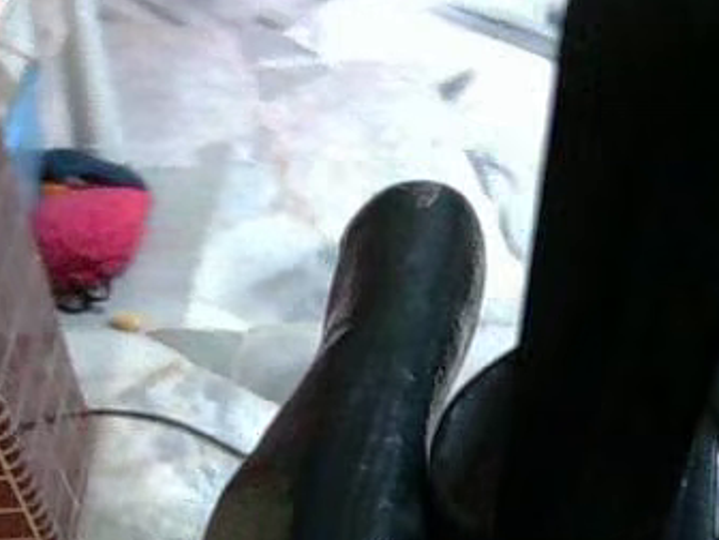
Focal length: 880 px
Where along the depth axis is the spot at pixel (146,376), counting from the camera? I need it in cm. 102.4 centimeters
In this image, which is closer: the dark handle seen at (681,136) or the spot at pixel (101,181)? the dark handle seen at (681,136)
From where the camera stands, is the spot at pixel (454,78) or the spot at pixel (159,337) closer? the spot at pixel (159,337)
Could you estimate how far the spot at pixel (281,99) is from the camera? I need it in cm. 141.1 centimeters
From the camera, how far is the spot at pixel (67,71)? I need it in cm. 116.0 centimeters
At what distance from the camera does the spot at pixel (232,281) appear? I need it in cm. 112.8 centimeters
